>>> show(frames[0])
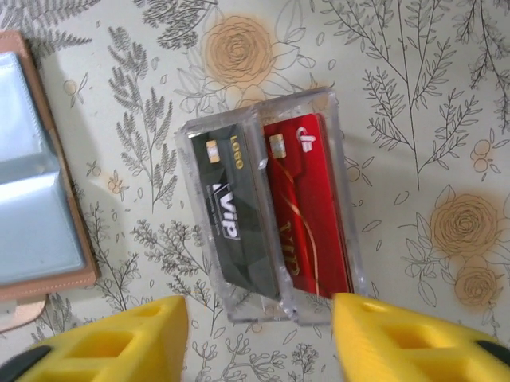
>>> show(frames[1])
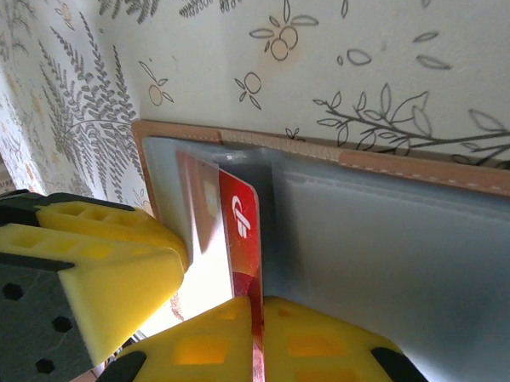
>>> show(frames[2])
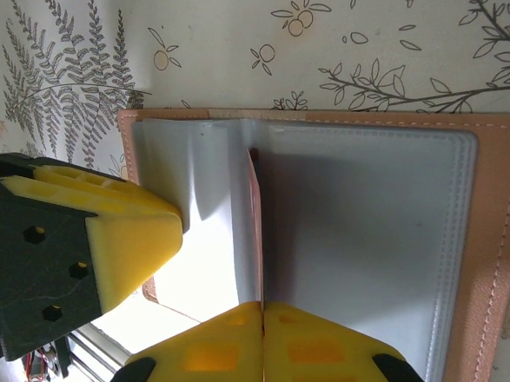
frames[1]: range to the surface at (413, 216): 0.069 m
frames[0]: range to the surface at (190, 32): 0.179 m
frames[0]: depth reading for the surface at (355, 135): 0.185 m
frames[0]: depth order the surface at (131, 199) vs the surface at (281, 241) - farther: the surface at (131, 199)
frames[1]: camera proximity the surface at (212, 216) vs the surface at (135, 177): the surface at (212, 216)
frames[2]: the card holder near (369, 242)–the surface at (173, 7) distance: 0.112 m
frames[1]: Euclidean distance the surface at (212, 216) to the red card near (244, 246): 0.021 m
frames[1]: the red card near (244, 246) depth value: 0.095 m
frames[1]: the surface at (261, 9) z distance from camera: 0.077 m
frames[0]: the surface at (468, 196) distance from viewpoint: 0.188 m
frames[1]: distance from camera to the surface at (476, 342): 0.069 m
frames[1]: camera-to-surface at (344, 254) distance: 0.085 m
